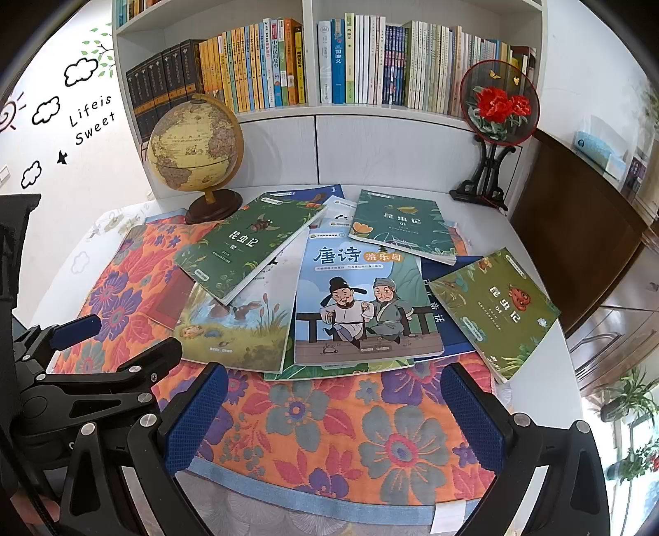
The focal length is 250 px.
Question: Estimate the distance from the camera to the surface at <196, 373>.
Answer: 267 millimeters

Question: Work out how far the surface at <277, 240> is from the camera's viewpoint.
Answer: 379 millimeters

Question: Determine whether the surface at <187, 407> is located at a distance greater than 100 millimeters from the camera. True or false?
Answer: false

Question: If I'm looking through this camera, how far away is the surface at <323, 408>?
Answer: 247 millimeters

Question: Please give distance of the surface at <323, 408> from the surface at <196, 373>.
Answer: 160 millimeters

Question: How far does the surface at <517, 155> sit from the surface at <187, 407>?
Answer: 705 millimeters

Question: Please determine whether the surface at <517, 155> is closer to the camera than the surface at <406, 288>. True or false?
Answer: false

